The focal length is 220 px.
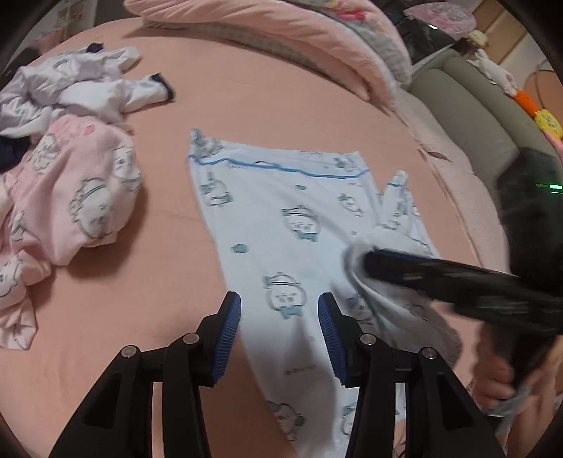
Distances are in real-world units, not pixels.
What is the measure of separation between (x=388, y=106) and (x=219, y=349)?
0.724 metres

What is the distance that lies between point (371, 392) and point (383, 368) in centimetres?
1.1

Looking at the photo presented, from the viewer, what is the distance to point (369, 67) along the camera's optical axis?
16.75 inches

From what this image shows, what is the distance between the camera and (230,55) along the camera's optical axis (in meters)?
0.310

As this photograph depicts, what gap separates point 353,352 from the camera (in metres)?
0.071

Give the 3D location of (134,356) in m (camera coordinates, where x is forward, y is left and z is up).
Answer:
(0.060, 0.056, -0.046)

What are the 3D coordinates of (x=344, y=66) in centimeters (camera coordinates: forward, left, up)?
(46.2, -19.1, 49.6)

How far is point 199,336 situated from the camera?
0.077 meters

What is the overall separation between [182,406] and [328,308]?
8.1cm

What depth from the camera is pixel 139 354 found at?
0.207ft

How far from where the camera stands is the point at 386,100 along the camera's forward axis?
1.651 feet

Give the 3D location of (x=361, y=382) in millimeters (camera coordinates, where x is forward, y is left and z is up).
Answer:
(63, -31, -54)

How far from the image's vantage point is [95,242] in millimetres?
104

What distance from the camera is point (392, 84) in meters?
0.452

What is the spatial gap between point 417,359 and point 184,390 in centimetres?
8.3

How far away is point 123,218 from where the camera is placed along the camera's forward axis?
0.121m
